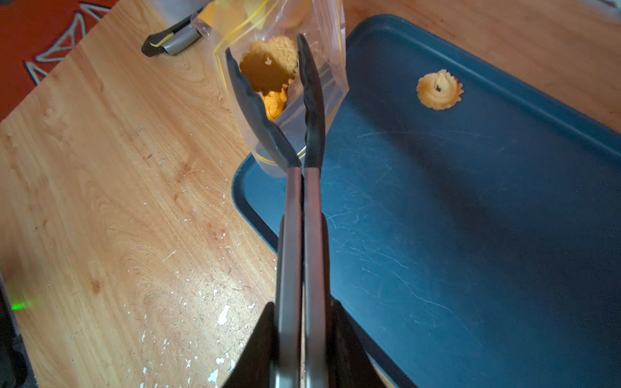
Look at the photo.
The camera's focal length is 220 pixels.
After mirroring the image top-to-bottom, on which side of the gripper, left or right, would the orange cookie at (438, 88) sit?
Right
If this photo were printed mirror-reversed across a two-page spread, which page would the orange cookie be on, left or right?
Left
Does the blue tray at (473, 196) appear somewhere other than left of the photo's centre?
Yes
